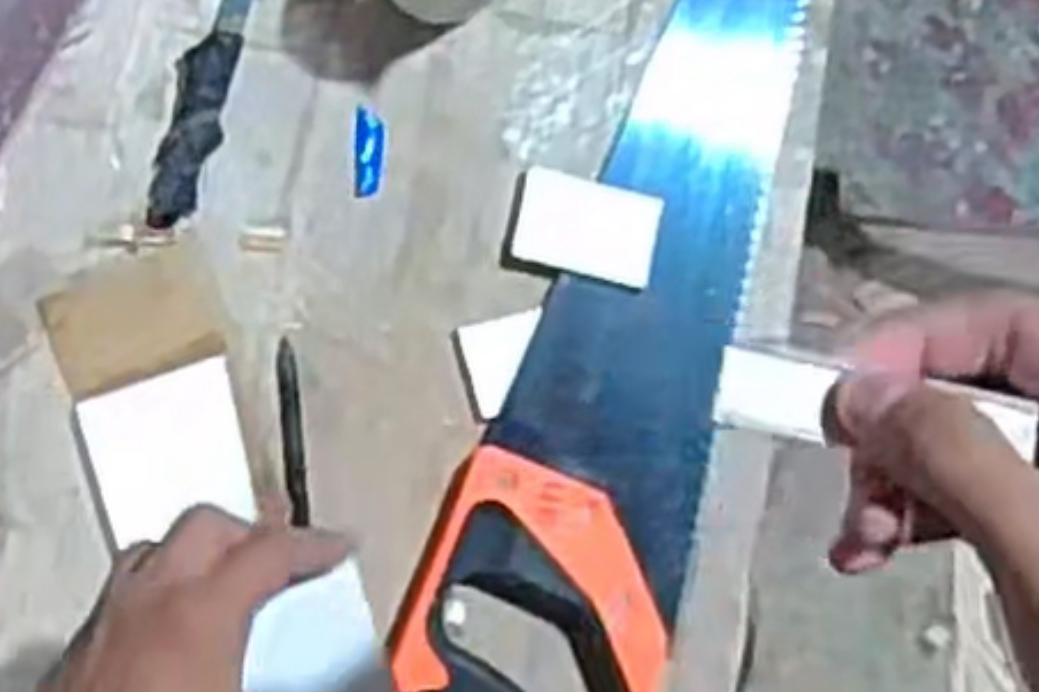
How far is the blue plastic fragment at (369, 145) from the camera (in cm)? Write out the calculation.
Endpoints: (368, 106), (368, 199)
Real size ≈ 4.3 cm
Apparent size = 199 - 106 = 93 px
Focal length ≈ 1580 px
Distance = focal length * real size / apparent size = 1580 * 4.3 / 93 = 73.1 cm
